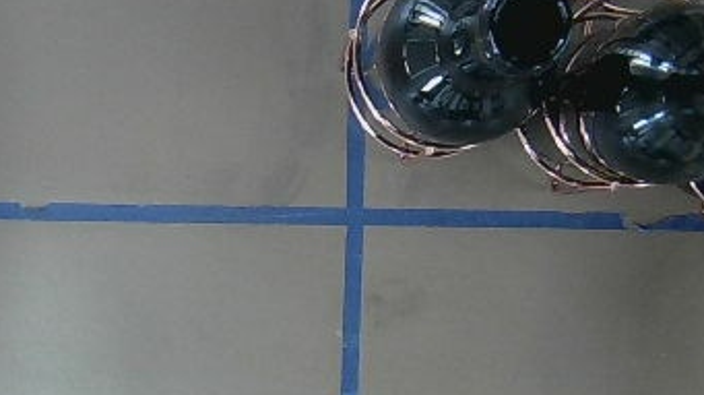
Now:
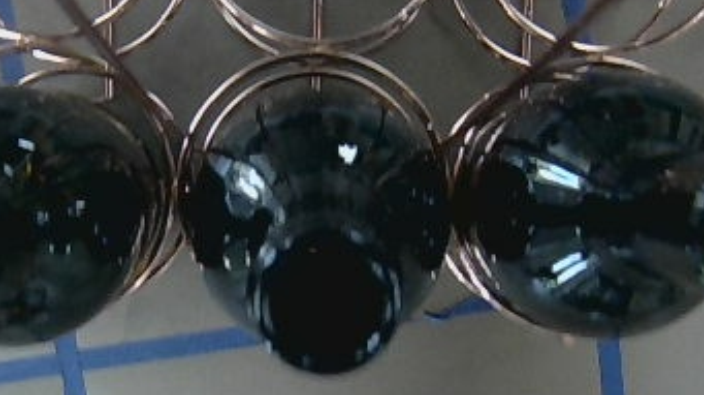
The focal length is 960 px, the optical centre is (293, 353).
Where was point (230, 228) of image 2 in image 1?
[631, 84]
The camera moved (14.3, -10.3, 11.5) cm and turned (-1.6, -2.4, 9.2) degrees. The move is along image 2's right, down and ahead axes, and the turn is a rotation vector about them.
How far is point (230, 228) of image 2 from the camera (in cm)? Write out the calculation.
Same point in image 1: (631, 84)
Lens distortion: small
Corrected for the turn = (631, 84) rotated by (1.6, 2.4, -9.2) degrees = (629, -5)
Disparity in x = 629 - 230 = 399 px
Pixels from centre = 629 - 293 = 336 px
Depth = (focal length * move right - pixels from centre * move ahead) / disparity = (960 * 14.3 - 336 * 11.5) / 399 = (13728 - 3864) / 399 = 9864 / 399 = 24.7 cm
